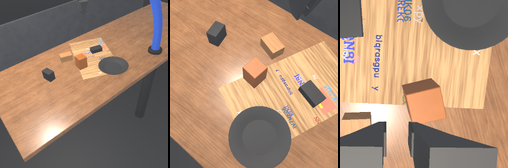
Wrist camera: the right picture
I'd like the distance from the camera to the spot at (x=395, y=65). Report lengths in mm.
It's about 472 millimetres away.
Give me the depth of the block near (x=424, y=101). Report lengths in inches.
Approximately 16.3 inches.
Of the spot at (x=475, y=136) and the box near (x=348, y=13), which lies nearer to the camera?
The box near (x=348, y=13) is in front.
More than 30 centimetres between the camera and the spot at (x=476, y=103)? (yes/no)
Yes
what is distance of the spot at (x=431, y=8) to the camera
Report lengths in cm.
Maybe 44.8 centimetres.
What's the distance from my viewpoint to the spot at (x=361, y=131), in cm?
It's about 13.8 centimetres away.
